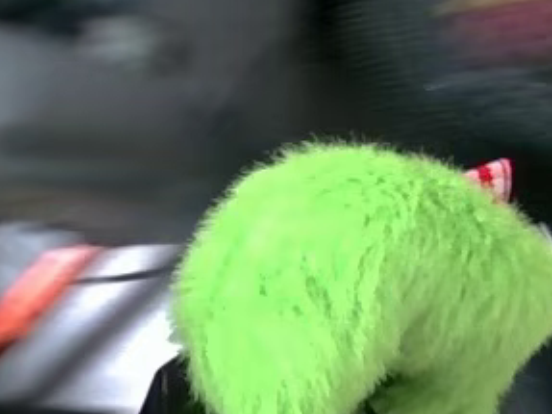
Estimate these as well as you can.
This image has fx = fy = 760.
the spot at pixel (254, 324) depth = 6.8cm
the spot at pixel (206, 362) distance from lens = 7.0cm
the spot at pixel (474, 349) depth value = 8.6cm
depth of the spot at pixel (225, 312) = 7.0cm
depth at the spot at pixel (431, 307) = 7.9cm
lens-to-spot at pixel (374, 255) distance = 7.2cm
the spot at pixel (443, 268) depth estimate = 7.9cm
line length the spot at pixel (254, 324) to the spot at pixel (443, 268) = 2.2cm
